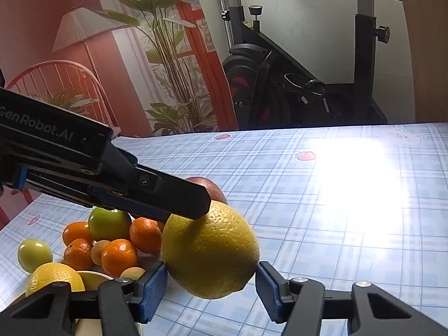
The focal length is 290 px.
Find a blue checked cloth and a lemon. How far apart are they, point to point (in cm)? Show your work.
Blue checked cloth: pixel (411, 210), depth ~ 21.6 cm
Lemon: pixel (210, 253), depth ~ 13.3 cm
Difference across the image ~ 18.4 cm
Depth difference = 21.6 - 13.3 = 8.3 cm
Straight-line distance = sqrt(difference across the image**2 + depth difference**2) = sqrt(18.4**2 + 8.3**2) = 20.2 cm
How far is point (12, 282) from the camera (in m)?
0.323
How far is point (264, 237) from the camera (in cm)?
25.9
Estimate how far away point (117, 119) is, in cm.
102.3
